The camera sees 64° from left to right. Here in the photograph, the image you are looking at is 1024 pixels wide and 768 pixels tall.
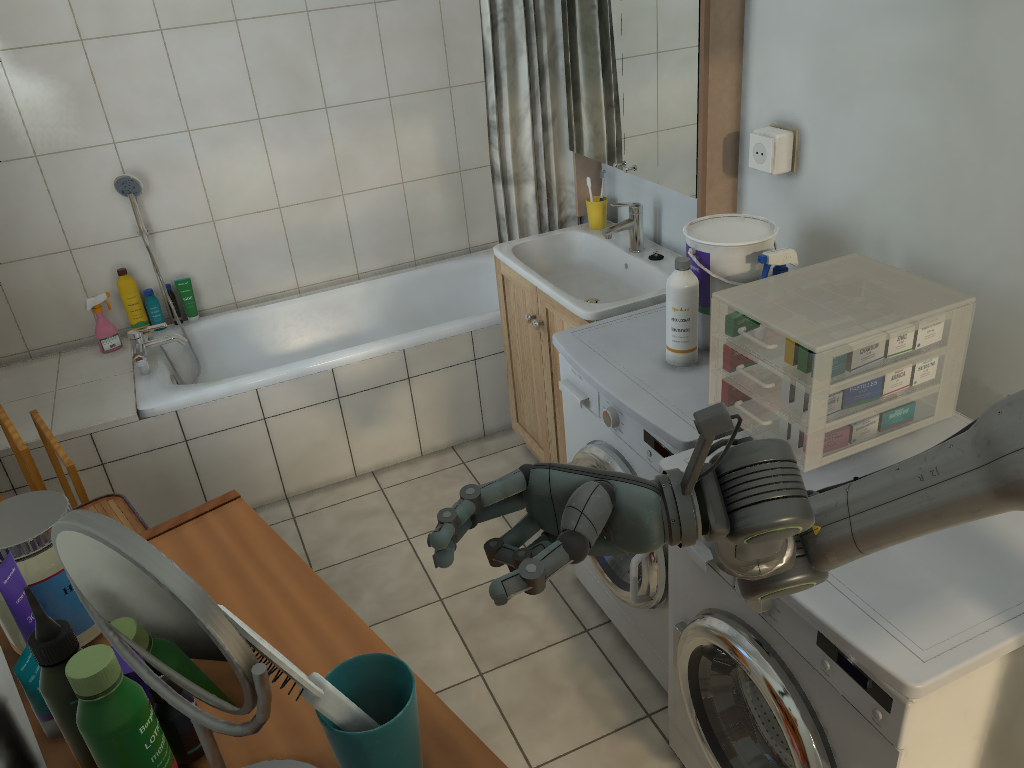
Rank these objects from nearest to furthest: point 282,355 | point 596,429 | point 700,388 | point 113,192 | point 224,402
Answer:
point 700,388, point 596,429, point 224,402, point 113,192, point 282,355

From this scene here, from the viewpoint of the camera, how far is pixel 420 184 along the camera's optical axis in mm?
3536

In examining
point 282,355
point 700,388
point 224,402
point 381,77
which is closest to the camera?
point 700,388

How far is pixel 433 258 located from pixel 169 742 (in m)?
3.153

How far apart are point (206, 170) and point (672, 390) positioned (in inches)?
86.37

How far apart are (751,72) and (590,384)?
89.2 centimetres

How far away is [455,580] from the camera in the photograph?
8.546ft

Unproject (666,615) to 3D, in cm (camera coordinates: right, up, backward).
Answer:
(37.5, -56.3, -200.4)

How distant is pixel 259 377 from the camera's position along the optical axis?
2850 mm

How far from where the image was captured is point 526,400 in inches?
116.58

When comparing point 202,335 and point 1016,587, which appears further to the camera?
point 202,335

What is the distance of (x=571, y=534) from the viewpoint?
25.27 inches

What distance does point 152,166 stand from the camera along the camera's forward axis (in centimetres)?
308.6

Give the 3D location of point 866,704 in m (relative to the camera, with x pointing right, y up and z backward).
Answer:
(0.526, -0.475, -1.223)

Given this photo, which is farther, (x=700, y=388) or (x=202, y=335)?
(x=202, y=335)

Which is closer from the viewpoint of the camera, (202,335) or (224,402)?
(224,402)

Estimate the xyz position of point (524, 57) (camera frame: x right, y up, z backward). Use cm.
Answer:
(4.1, 107.5, -271.5)

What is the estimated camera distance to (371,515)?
2.941m

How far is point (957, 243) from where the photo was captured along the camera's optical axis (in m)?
1.650

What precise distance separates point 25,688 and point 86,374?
2.620 metres

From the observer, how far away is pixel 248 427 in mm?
2899

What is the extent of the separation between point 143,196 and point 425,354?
4.027 feet

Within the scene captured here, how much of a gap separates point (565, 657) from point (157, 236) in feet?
7.263
